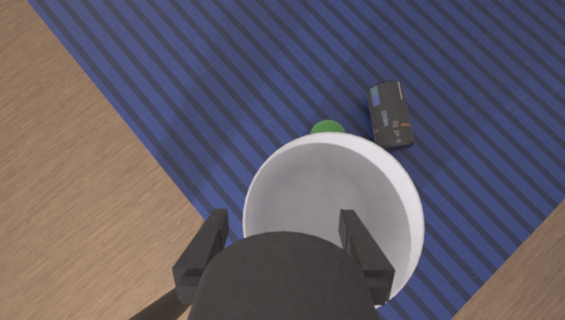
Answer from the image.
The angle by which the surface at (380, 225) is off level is 85°.
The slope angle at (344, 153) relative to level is 88°.
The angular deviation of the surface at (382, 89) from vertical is 62°.
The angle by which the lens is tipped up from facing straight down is 11°.
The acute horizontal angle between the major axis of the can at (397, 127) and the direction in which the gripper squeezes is 83°.
